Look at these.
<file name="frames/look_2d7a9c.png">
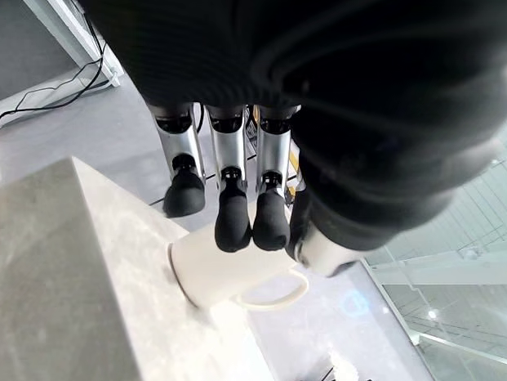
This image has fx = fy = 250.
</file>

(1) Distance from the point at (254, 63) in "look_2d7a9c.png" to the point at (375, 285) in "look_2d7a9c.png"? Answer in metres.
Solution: 0.68
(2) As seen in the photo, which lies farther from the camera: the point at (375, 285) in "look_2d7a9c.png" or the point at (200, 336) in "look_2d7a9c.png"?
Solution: point at (375, 285) in "look_2d7a9c.png"
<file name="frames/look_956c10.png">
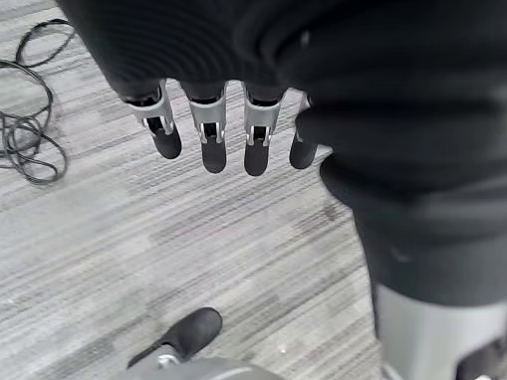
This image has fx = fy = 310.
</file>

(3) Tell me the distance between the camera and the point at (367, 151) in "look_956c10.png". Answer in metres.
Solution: 0.07
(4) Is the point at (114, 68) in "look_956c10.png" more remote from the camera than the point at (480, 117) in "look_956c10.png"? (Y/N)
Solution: Y
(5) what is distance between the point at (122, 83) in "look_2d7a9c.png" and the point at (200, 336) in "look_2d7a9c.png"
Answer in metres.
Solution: 0.78
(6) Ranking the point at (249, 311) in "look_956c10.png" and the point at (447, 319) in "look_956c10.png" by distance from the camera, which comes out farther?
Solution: point at (249, 311) in "look_956c10.png"
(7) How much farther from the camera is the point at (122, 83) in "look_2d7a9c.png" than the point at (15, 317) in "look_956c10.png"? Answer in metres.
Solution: 0.19
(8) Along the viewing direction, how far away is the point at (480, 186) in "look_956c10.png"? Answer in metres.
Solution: 0.06
